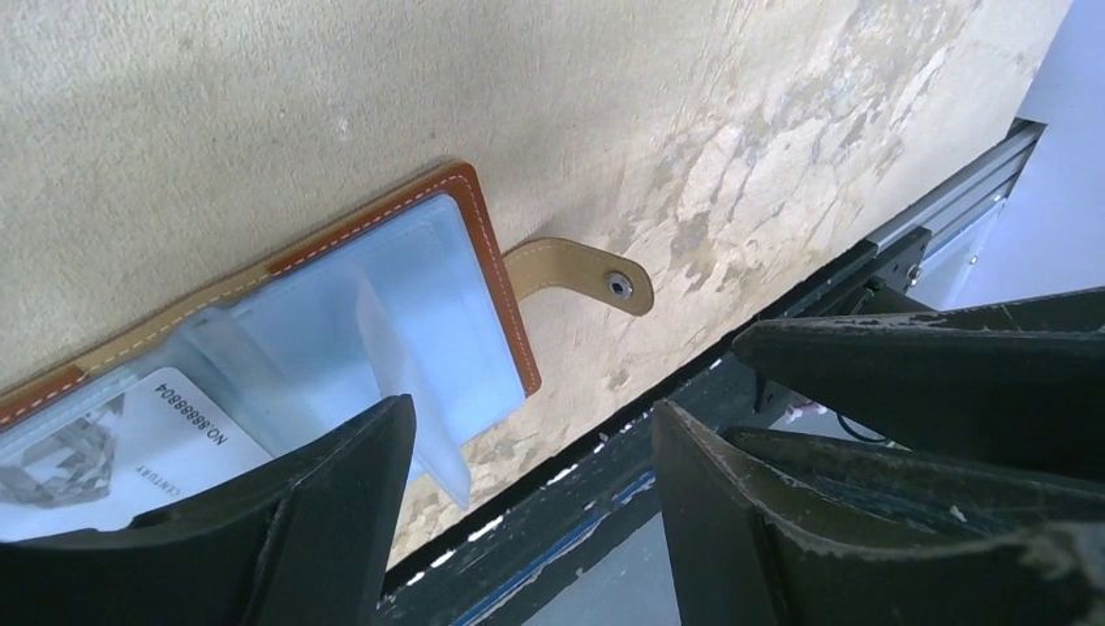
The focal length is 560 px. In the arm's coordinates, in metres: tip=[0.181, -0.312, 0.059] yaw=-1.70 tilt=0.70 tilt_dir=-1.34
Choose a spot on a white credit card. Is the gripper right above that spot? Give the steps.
White credit card: at (155, 446)
Going straight down, the gripper lands at: (456, 338)
Gap right in the picture ~ -0.080 m
Gap up in the picture ~ 0.001 m
Picture right, in the arm's axes = (cos(yaw), sin(yaw)) = (cos(-1.70), sin(-1.70)) = (-0.129, -0.992)
Picture up, in the arm's axes = (-sin(yaw), cos(yaw)) = (0.992, -0.129)
Move = gap right * picture right + gap up * picture up = -0.080 * (-0.129, -0.992) + 0.001 * (0.992, -0.129) = (0.011, 0.079) m
New position = tip + move = (0.181, -0.312) + (0.011, 0.079) = (0.192, -0.233) m
Length of the move = sqrt(0.011**2 + 0.079**2) = 0.080 m
Lined up (within 0.02 m)? 0.080 >= 0.02, so no
